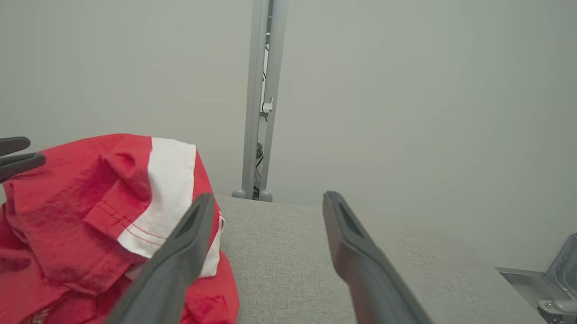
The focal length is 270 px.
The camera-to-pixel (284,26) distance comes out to 61.4 cm.
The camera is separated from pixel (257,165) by 73.3 cm.
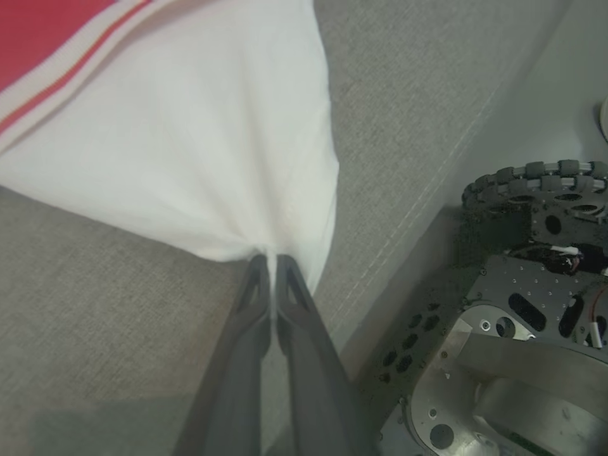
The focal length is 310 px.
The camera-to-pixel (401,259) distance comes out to 16.4 cm.
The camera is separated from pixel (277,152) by 12.0 cm.
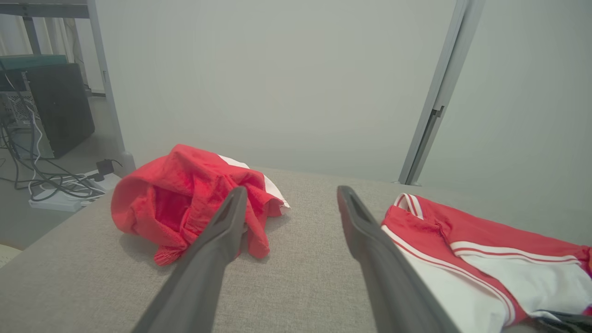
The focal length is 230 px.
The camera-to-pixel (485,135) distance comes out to 68.2 cm.
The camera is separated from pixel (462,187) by 76.7 cm.
